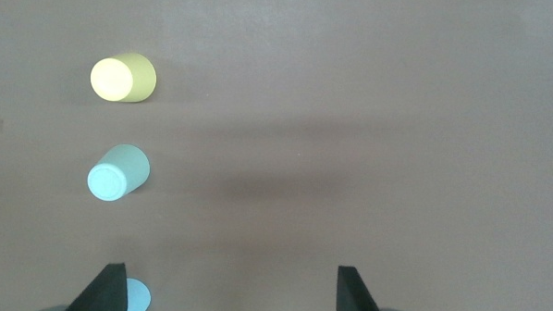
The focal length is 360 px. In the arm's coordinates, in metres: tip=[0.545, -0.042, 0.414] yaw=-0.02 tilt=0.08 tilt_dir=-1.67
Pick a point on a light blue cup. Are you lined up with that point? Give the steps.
Light blue cup: at (122, 170)
Going straight down, the gripper lands at: (251, 131)
Offset right in the picture ≈ -0.184 m
Offset up in the picture ≈ -0.044 m
Picture right, in the arm's axes = (cos(yaw), sin(yaw)) = (cos(-0.02), sin(-0.02)) = (1.000, -0.020)
Picture up, in the arm's axes = (-sin(yaw), cos(yaw)) = (0.020, 1.000)
Move = offset right × picture right + offset up × picture up = -0.184 × (1.000, -0.020) + (-0.044) × (0.020, 1.000) = (-0.185, -0.040) m
New position = tip + move = (0.545, -0.042) + (-0.185, -0.040) = (0.360, -0.082) m
Distance to move = √((-0.185)² + (-0.040)²) = 0.189 m
Lined up (within 0.02 m)? 0.189 ≥ 0.02, so no
